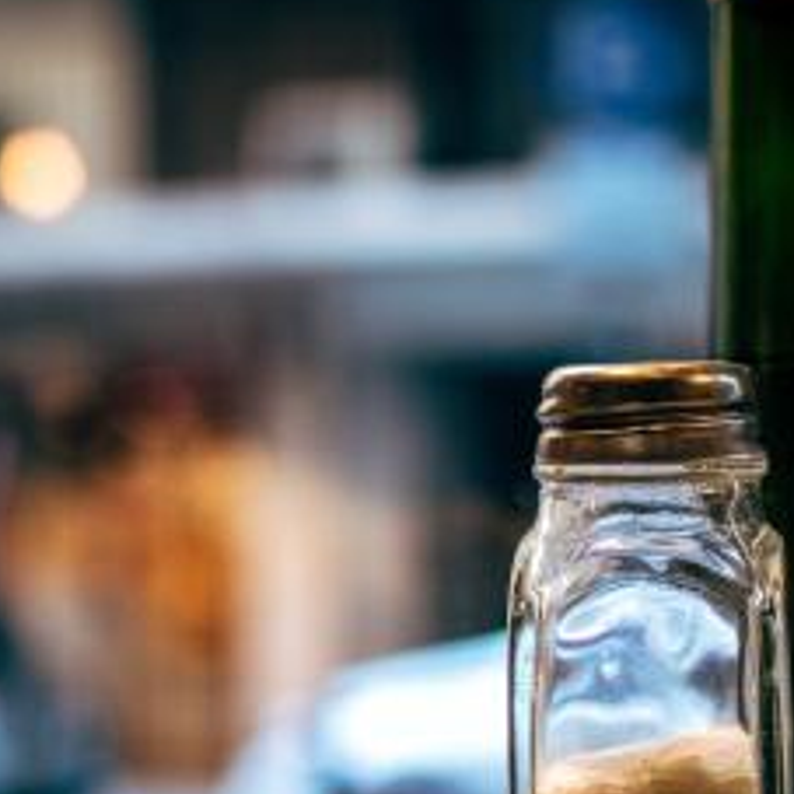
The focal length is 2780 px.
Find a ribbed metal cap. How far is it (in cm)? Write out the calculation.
Location: (648, 414)
Endpoints: (540, 417), (753, 414)
Size in the image = √((753 - 540)² + (417 - 414)²) = 213 px
Real size ≈ 3.2 cm
Distance = focal length × real size / size in the image = 2780 × 3.2 / 213 = 41.8 cm
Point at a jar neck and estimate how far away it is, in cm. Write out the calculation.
Location: (655, 494)
Endpoints: (543, 491), (757, 494)
Size in the image = √((757 - 543)² + (494 - 491)²) = 214 px
Real size ≈ 3.3 cm
Distance = focal length × real size / size in the image = 2780 × 3.3 / 214 = 42.9 cm
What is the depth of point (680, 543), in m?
0.437
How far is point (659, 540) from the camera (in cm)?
43.8
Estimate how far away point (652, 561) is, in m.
0.438
